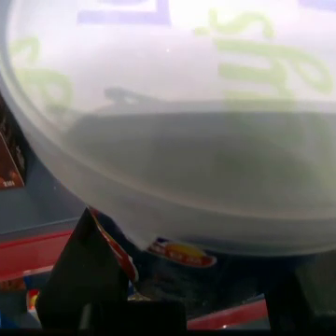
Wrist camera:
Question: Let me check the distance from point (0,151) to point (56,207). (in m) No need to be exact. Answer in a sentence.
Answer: Point (56,207) lies at a distance from point (0,151) of about 0.08 m.

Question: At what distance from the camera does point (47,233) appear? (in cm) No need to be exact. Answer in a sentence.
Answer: From where the picture was taken, point (47,233) is about 30 cm away.

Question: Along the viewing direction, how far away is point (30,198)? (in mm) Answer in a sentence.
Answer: From the lens, point (30,198) is about 326 mm away.

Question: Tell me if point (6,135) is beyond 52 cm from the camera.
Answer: no

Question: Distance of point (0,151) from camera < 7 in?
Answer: no

